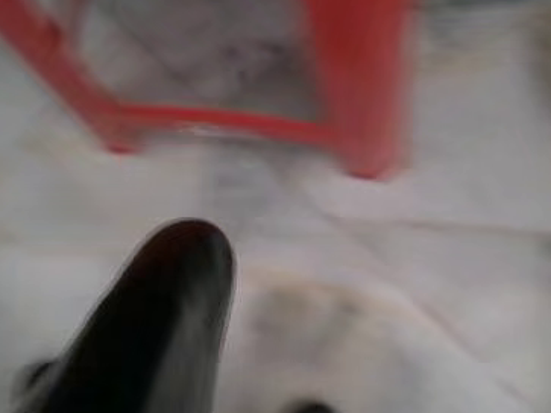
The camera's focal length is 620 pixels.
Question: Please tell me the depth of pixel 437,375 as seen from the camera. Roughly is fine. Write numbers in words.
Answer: sixty-two centimetres

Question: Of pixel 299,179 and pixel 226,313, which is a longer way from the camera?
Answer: pixel 299,179

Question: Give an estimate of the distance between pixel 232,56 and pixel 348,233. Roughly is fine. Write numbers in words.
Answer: twenty-four centimetres

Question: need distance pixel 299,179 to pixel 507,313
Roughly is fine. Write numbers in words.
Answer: twenty-six centimetres

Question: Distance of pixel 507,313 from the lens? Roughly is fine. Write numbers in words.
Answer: sixty-two centimetres

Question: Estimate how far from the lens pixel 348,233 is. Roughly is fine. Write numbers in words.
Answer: sixty-five centimetres

